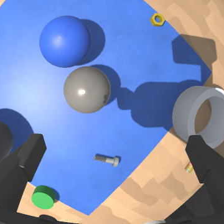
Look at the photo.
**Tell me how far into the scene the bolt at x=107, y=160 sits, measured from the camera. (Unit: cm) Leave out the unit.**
25.1

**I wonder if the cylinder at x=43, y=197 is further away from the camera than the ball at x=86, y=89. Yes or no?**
yes

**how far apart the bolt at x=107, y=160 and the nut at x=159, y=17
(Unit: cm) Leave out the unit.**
23.9

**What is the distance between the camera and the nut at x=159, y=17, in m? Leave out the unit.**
0.223

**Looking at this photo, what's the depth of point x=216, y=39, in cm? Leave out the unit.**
24.6

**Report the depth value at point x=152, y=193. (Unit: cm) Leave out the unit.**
29.2

